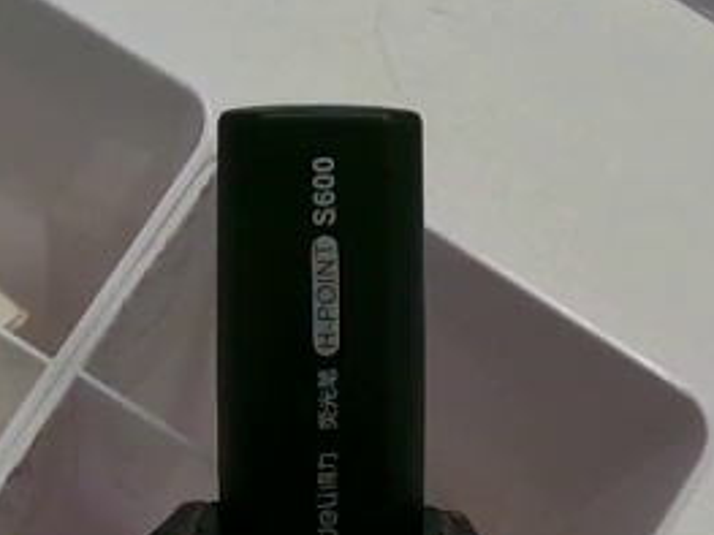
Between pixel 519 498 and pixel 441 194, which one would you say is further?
pixel 441 194

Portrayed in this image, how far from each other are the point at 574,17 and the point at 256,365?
33.8 cm

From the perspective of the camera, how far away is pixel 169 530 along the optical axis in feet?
0.42

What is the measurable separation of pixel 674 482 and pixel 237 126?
97mm

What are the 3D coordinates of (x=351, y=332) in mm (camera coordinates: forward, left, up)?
(125, 1, -8)

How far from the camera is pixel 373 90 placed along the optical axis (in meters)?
0.39

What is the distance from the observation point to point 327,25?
0.40 m

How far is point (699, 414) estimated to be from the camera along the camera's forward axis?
0.563ft

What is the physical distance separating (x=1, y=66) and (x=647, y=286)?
0.23m

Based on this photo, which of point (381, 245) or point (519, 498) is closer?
point (381, 245)

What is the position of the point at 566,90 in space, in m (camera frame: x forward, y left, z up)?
(0.408, -0.078, 0.064)

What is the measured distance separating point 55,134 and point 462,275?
0.279 feet

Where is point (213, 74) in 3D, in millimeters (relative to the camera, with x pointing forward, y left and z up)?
(373, 49, 64)

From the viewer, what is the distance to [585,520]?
0.19 meters

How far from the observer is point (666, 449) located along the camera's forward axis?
6.98 inches

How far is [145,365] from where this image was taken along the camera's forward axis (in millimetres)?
192

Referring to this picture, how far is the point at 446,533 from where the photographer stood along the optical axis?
12.7cm

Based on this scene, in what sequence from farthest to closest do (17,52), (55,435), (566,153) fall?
1. (566,153)
2. (17,52)
3. (55,435)

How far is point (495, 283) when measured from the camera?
17.8 centimetres

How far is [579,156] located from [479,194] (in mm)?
46

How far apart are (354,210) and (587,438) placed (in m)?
0.08

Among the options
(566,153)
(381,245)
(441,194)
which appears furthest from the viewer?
(566,153)

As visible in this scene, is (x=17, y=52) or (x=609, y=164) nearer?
(x=17, y=52)
